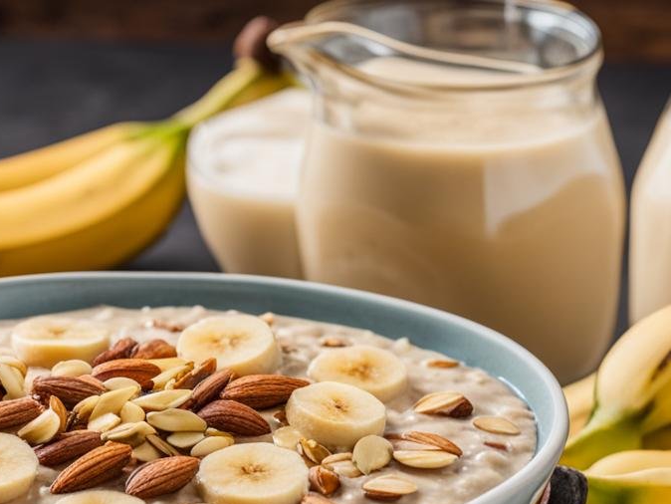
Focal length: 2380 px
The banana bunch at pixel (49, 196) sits 79.3 centimetres from the camera.
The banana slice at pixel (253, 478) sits 51.7 centimetres from the camera.
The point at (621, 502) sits 55.8 centimetres from the camera.
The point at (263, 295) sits 61.7 centimetres from the camera.
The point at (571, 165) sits 68.3 centimetres from the camera.
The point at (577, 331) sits 70.2 centimetres from the camera.
